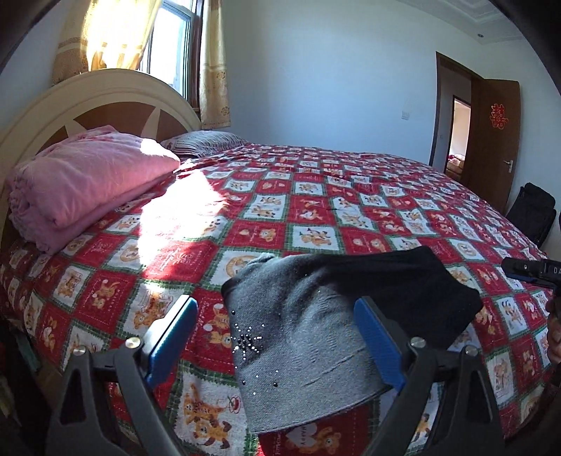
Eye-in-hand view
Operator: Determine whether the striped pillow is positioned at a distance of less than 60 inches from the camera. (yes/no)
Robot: Yes.
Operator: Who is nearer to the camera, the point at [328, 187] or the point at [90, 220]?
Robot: The point at [90, 220].
